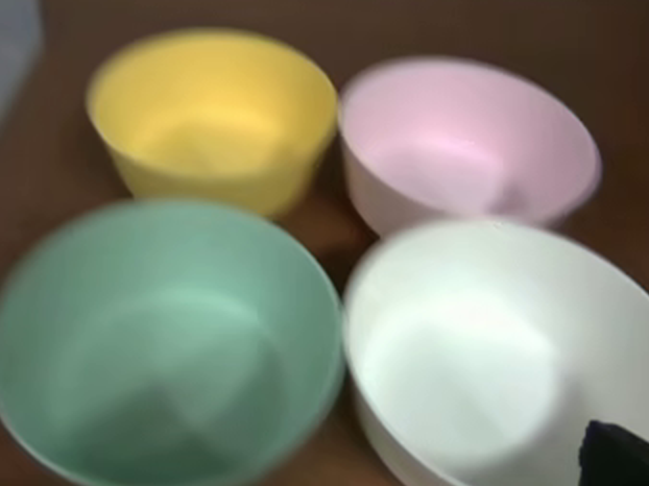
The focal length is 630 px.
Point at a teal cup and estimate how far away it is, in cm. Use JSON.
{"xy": [166, 339], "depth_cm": 26.2}
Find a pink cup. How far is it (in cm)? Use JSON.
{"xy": [469, 146], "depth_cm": 35.5}
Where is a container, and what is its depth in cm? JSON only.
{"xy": [212, 102], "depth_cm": 36.3}
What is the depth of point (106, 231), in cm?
24.6
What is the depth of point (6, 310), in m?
0.215
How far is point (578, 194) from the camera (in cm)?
27.2
